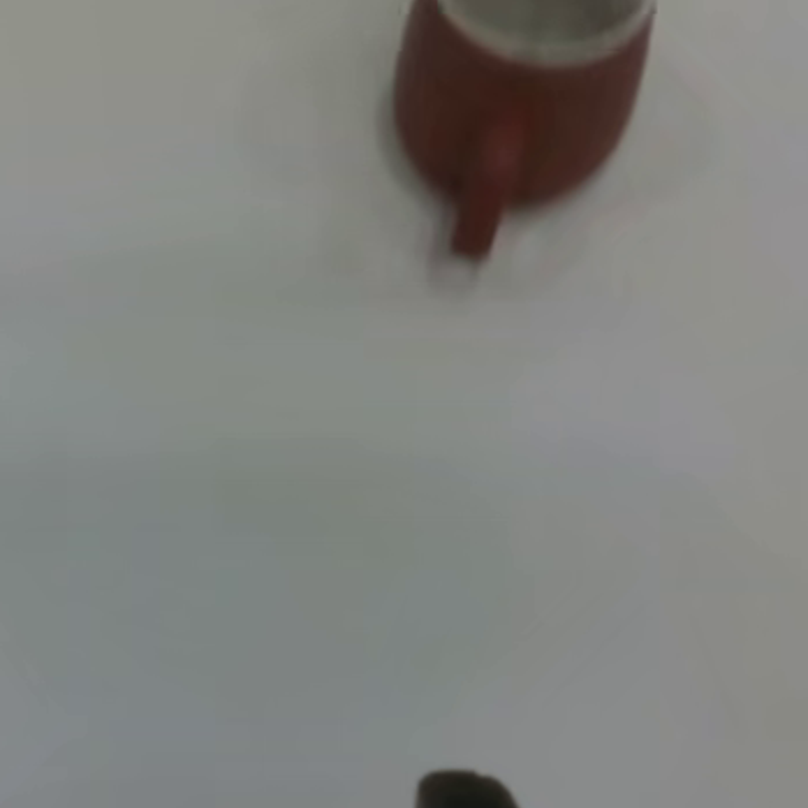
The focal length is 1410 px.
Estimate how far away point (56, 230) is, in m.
0.576
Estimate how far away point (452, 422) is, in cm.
54.4
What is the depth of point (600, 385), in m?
0.550
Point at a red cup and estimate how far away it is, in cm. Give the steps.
Position in the image: (522, 68)
Endpoints: (397, 118), (628, 118)
Span in the image = 628 - 397 = 231 px
Real span ≈ 8.8 cm
Distance = focal length · real span / span in the image = 1410 · 8.8 / 231 = 53.7 cm
